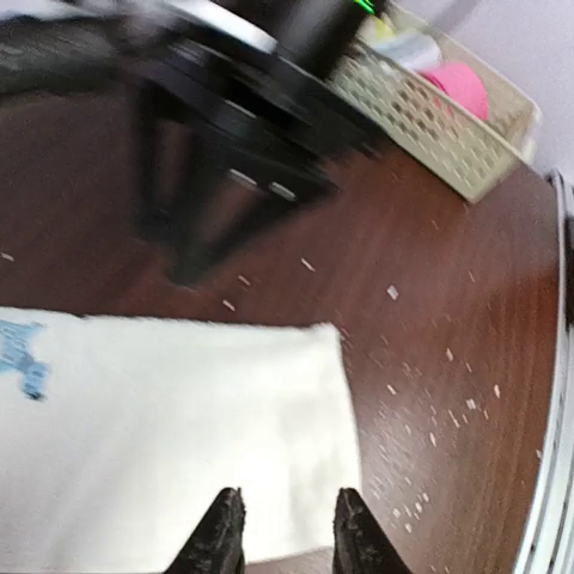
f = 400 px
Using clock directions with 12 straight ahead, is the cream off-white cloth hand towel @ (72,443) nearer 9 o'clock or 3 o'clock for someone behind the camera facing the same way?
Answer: 9 o'clock.
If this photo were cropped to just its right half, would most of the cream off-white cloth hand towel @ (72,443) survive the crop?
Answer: No.
